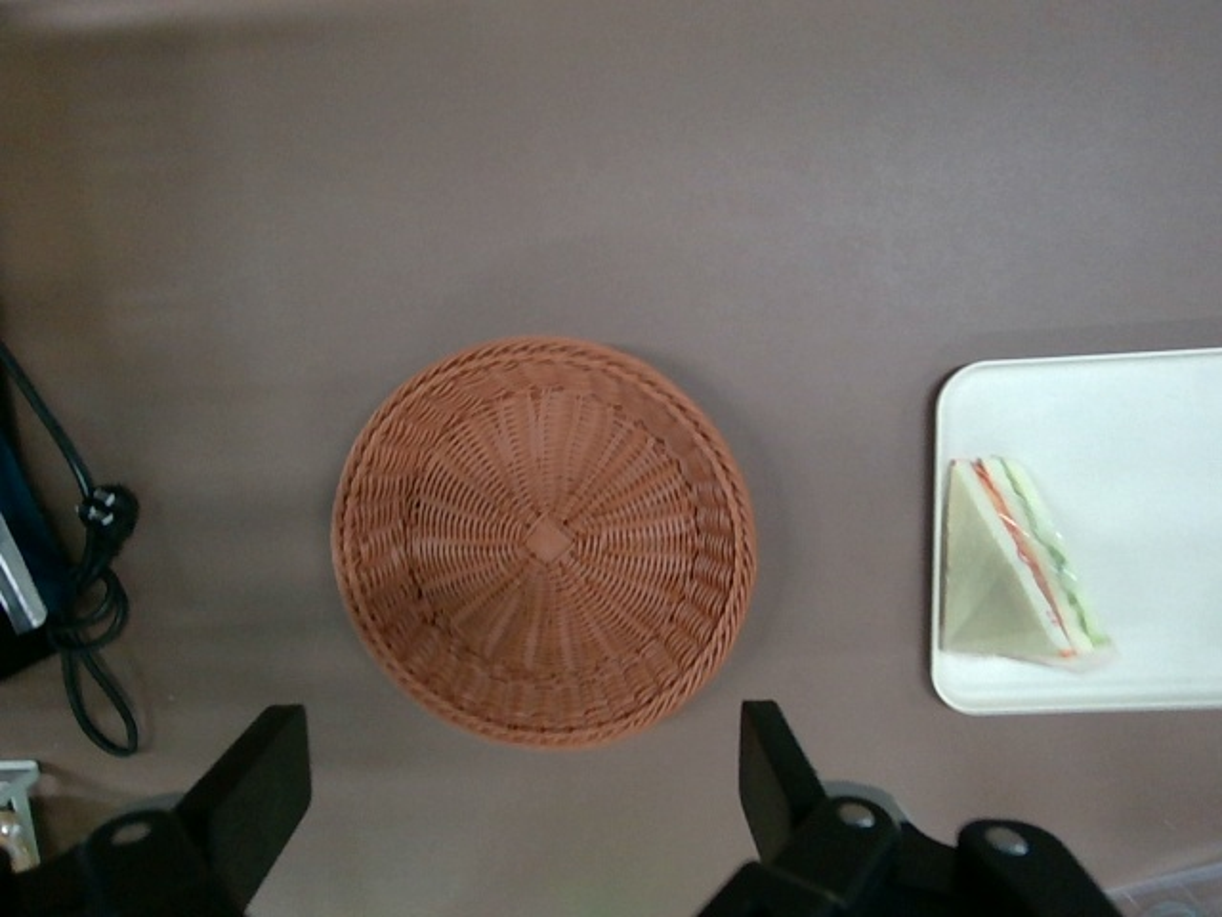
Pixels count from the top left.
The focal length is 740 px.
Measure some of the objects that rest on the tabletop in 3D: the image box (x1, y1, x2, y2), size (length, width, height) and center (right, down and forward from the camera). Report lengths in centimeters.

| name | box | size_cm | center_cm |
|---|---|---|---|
| round wicker basket | [332, 338, 756, 747] | [28.3, 28.1, 5.5] | [-4.5, 6.0, 53.6] |

